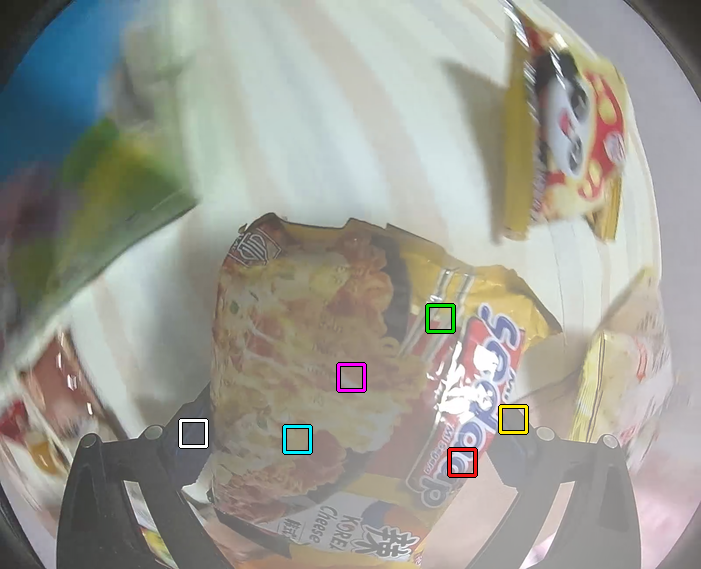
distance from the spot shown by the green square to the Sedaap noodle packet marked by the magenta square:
2.6 cm
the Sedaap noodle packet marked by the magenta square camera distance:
6.4 cm
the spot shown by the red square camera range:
6.3 cm
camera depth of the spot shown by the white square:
6.9 cm
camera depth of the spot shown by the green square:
6.3 cm
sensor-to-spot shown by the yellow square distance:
7.2 cm
